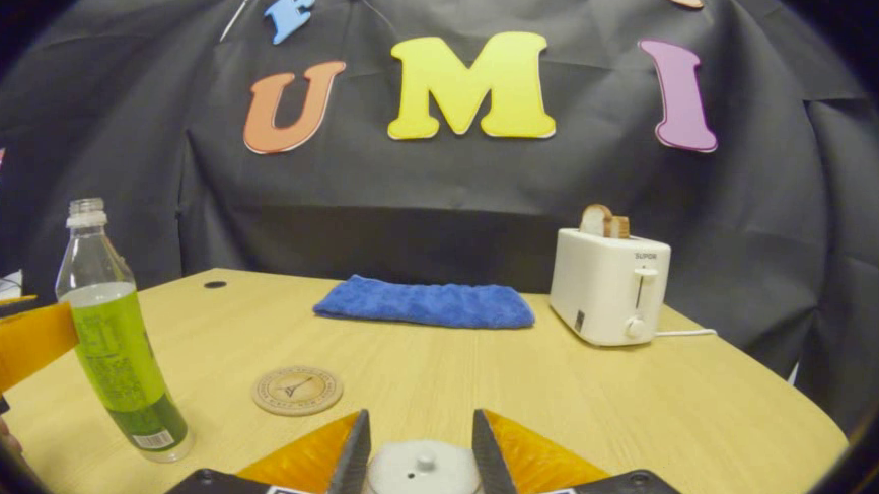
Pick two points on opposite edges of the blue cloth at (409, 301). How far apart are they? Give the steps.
True size: about 34.1 cm
Opposite edges: (327, 295), (531, 310)
Size in the image = sqrt((531 - 327)^2 + (310 - 295)^2) = 205 px
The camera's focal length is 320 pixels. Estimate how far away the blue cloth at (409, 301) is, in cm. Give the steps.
Depth = focal length * true size / size in the image = 320 * 34.1 / 205 = 53.2 cm
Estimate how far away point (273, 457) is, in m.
0.086
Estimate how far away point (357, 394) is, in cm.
28.4
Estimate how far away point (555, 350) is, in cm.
39.1
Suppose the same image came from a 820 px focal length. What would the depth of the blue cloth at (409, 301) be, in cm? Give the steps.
Depth = focal length * true size / size in the image = 820 * 34.1 / 205 = 136.4 cm
